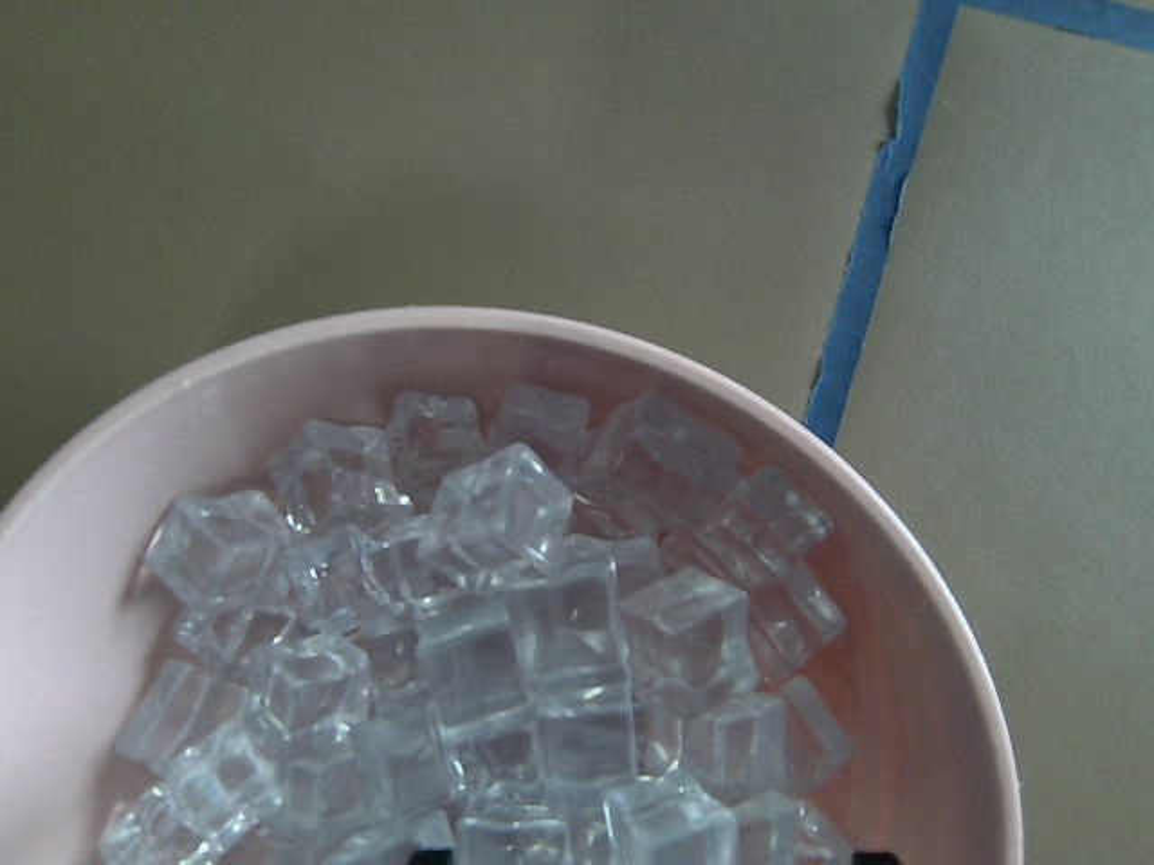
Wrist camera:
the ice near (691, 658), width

I'd put it at 25 mm.

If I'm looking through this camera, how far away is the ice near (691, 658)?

179 mm, roughly.

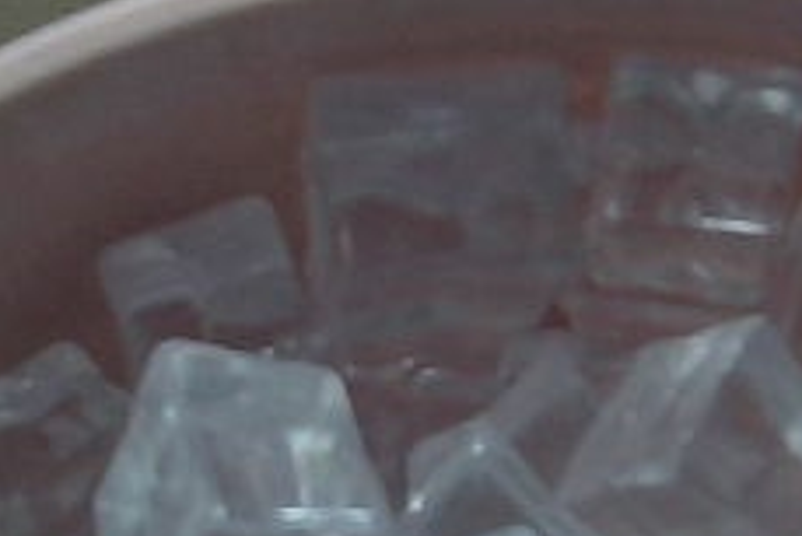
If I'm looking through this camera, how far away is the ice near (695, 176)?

149 mm, roughly.

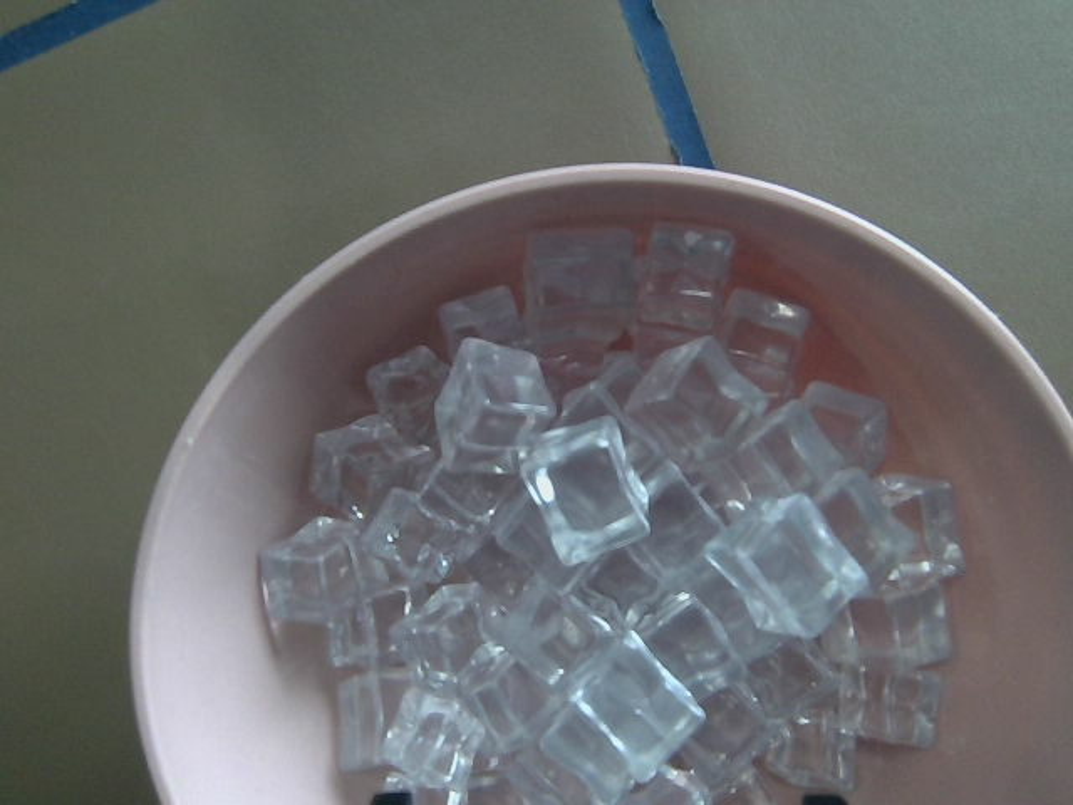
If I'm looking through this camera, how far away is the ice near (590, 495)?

172 mm, roughly.

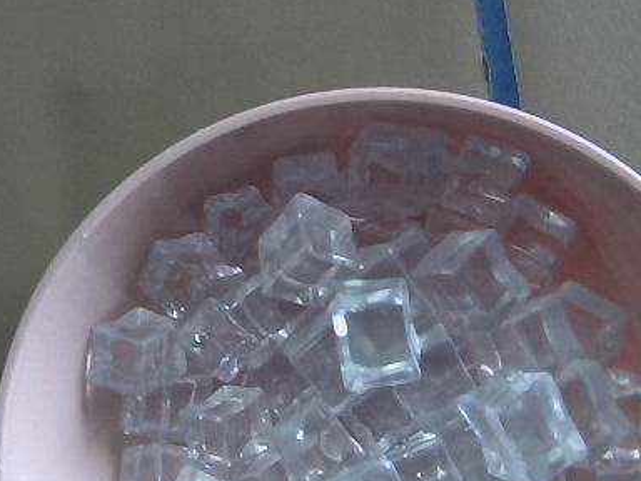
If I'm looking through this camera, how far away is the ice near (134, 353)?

241 mm, roughly.

